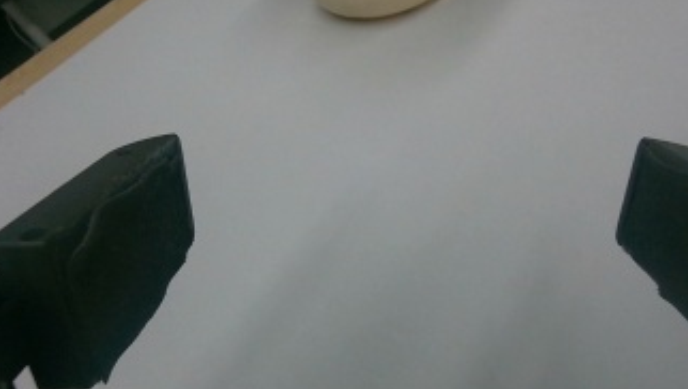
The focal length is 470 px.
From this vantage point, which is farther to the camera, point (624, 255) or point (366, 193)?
point (366, 193)

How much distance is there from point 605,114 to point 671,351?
100mm

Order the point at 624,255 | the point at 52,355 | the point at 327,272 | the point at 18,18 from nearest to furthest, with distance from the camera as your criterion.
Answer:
the point at 52,355 < the point at 624,255 < the point at 327,272 < the point at 18,18

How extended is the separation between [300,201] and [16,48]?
1.644m

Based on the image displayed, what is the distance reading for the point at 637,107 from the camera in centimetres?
18.7

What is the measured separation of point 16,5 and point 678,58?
1.685 metres

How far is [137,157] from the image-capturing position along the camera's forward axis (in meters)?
0.084

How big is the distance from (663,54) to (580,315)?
13.5 centimetres

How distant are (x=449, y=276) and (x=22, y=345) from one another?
132 millimetres

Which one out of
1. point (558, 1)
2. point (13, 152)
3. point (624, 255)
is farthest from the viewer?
point (13, 152)

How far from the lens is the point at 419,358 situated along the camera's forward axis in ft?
0.510

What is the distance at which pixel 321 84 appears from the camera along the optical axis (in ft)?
0.849

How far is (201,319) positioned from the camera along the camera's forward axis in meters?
0.191

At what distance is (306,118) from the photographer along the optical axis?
245 millimetres

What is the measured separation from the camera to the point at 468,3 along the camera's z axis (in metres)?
0.265

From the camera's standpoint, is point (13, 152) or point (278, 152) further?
point (13, 152)

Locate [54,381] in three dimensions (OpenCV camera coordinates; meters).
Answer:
(-0.041, 0.027, 0.069)

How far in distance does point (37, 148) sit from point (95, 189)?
0.280 meters

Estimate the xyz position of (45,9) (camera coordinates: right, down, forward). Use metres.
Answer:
(-0.920, -0.573, 1.459)

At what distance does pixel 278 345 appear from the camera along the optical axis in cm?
17.4

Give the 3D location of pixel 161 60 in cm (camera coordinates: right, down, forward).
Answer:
(-12.7, -9.3, 32.6)

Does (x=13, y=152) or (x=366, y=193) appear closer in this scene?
(x=366, y=193)

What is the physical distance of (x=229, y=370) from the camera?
0.174m
